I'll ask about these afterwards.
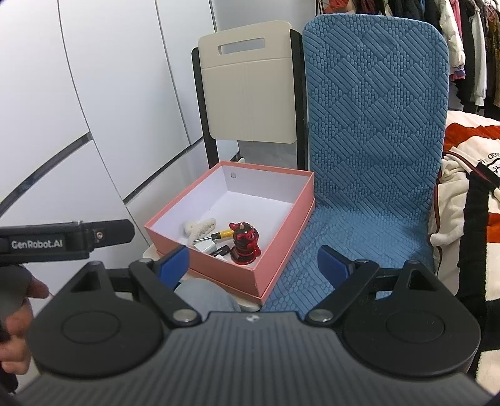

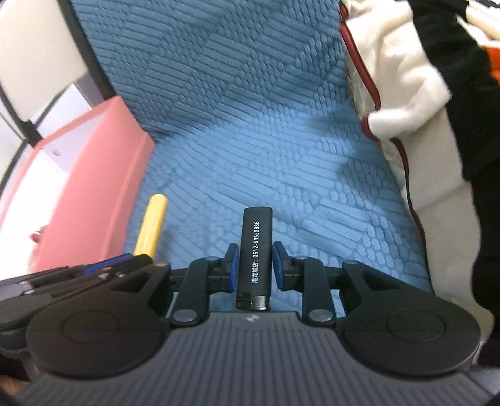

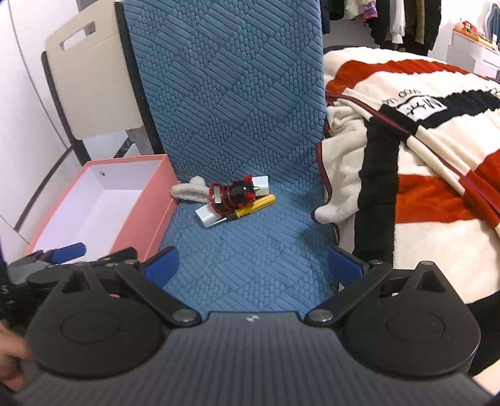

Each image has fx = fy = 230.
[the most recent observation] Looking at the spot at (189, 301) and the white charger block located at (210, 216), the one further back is the white charger block located at (210, 216).
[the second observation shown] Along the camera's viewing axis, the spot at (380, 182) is 25 centimetres out.
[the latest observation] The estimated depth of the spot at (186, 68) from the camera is 40 centimetres.
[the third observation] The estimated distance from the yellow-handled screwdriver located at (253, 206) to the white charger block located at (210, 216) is 10 centimetres.
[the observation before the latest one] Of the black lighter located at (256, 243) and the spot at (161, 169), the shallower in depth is the black lighter located at (256, 243).
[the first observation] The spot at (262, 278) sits 43 centimetres from the camera.
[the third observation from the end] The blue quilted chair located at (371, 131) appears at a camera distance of 50 centimetres.
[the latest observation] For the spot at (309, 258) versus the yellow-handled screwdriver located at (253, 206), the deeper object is the yellow-handled screwdriver located at (253, 206).
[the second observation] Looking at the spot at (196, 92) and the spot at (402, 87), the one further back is the spot at (196, 92).
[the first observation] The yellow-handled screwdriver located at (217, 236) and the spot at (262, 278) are 21 centimetres apart.
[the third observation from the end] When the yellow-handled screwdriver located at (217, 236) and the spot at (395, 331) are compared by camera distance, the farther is the yellow-handled screwdriver located at (217, 236).
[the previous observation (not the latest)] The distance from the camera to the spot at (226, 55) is 29 centimetres.
